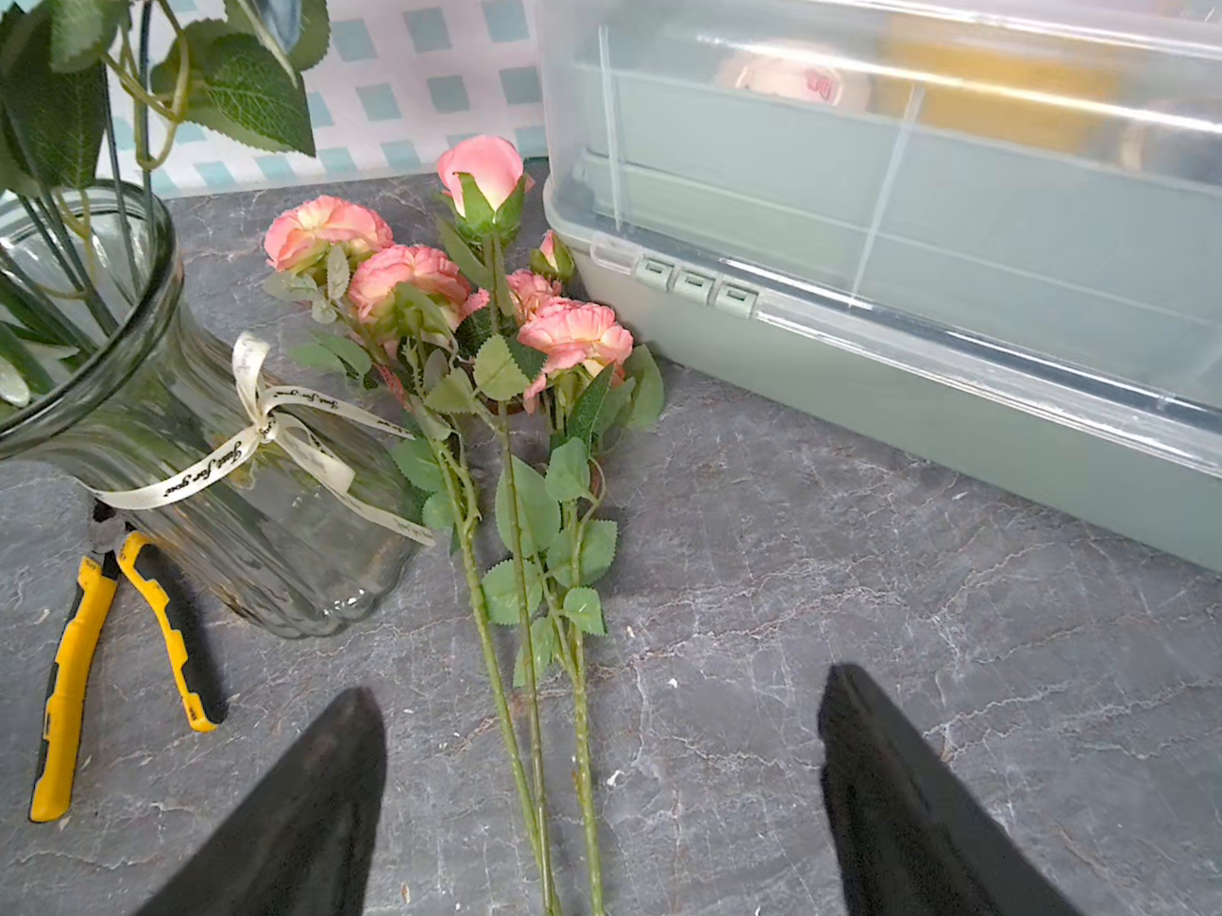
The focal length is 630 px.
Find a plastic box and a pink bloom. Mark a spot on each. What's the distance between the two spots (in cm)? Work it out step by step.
Plastic box: at (1029, 126), depth ≈ 19.5 cm
Pink bloom: at (330, 220), depth ≈ 40.1 cm
Difference in the image plane ≈ 30.0 cm
Depth difference = 40.1 - 19.5 = 20.6 cm
Distance = √(difference in the image plane² + depth difference²) = √(30.0² + 20.6²) = 36.4 cm
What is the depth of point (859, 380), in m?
0.303
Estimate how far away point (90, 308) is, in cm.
20.8
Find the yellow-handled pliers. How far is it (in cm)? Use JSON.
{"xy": [123, 554], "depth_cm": 36.8}
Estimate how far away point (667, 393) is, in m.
0.394
